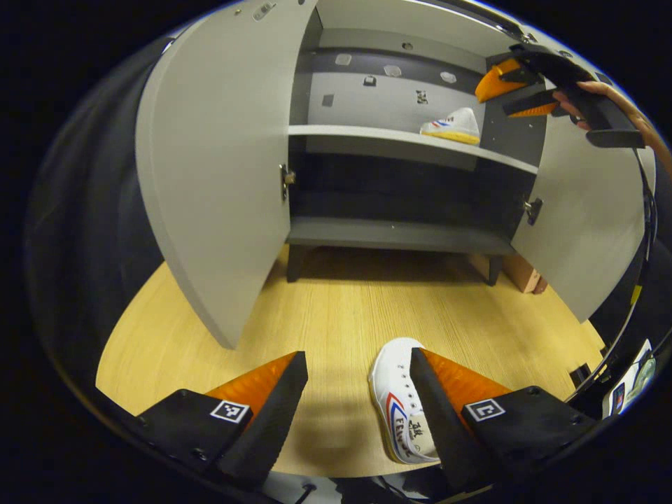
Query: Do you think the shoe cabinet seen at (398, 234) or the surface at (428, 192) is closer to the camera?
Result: shoe cabinet seen at (398, 234)
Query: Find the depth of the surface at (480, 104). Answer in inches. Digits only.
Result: 14.8
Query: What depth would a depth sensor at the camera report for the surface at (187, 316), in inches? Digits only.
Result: 13.2
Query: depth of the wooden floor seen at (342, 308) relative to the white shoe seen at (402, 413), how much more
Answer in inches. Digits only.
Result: 8.4
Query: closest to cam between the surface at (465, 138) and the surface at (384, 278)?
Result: surface at (465, 138)
